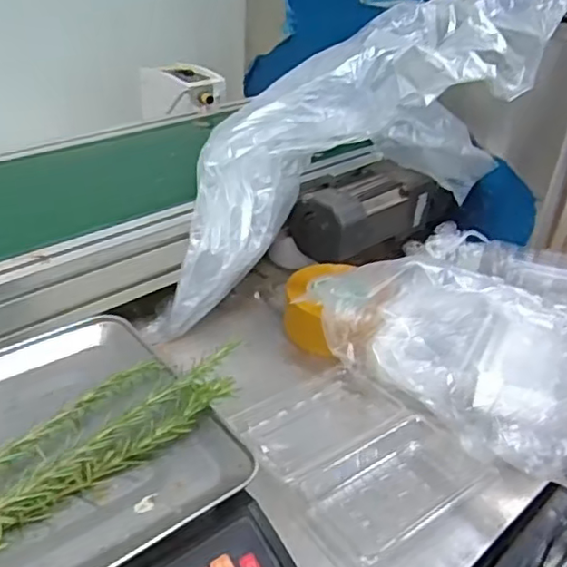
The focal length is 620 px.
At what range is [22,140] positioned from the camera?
1921 millimetres

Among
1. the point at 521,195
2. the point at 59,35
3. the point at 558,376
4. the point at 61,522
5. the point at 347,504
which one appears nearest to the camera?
the point at 61,522

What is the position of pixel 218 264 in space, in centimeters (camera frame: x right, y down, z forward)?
(-7.6, -2.2, 72.4)

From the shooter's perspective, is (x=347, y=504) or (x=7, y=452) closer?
(x=7, y=452)

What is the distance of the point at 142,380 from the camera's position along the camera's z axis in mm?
529

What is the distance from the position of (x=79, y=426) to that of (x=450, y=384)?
1.143 feet

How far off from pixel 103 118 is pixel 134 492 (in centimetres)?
177.4

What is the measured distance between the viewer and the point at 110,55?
1.936m

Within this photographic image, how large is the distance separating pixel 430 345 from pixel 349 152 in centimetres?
38.0

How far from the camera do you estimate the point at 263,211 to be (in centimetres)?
76.3

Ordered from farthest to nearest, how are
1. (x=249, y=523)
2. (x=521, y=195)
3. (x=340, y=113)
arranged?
(x=521, y=195)
(x=340, y=113)
(x=249, y=523)

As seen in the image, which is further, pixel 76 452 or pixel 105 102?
pixel 105 102

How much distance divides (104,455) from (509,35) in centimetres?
75.2

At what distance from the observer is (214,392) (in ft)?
1.605

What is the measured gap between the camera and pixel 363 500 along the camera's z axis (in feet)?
1.844

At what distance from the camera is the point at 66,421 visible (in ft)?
1.535

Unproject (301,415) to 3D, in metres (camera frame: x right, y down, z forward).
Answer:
(0.019, 0.137, 0.652)

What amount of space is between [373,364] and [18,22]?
65.15 inches

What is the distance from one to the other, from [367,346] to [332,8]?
635mm

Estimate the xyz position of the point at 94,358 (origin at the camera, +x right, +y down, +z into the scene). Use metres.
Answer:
(-0.166, 0.066, 0.544)

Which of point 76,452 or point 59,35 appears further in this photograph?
point 59,35

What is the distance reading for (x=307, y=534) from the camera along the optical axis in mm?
530

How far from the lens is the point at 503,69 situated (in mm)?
845
